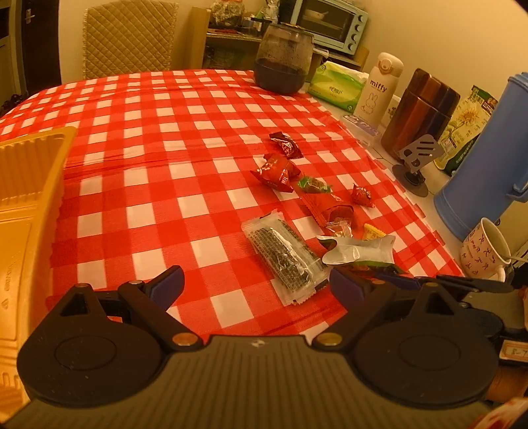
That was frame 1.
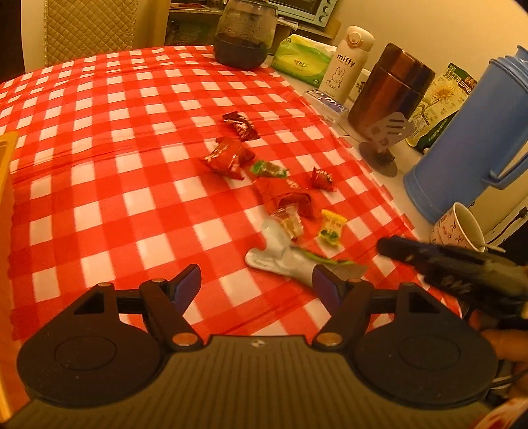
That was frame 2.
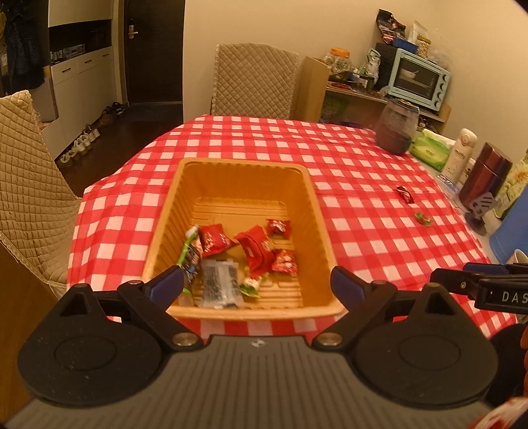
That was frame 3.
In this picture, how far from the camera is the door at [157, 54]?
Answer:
242.5 centimeters
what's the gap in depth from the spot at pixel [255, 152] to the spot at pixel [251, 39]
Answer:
62.4 centimeters
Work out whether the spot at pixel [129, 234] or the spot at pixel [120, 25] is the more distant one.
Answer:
the spot at pixel [120, 25]
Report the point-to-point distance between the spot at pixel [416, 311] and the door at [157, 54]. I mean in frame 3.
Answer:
330.2 centimeters
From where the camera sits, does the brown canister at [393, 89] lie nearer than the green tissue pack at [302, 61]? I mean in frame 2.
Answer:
yes
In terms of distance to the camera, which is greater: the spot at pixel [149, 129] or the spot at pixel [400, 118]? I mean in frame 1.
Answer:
the spot at pixel [400, 118]
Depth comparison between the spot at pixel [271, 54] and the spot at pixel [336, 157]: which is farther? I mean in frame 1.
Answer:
the spot at pixel [271, 54]
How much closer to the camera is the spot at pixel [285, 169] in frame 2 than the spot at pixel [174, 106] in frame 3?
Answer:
247.0 centimeters
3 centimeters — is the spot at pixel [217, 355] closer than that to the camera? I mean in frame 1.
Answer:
no
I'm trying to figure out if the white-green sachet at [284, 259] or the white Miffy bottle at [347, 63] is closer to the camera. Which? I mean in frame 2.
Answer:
the white-green sachet
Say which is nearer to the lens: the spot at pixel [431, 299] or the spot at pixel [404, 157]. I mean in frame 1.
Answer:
the spot at pixel [431, 299]
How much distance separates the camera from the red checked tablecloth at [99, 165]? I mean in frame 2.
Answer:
22.9 centimeters
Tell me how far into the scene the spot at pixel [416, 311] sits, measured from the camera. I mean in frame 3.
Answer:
6.5 centimeters
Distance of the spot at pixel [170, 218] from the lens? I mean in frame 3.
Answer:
30.4 centimeters
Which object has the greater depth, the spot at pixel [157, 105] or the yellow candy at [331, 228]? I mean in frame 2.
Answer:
the spot at pixel [157, 105]
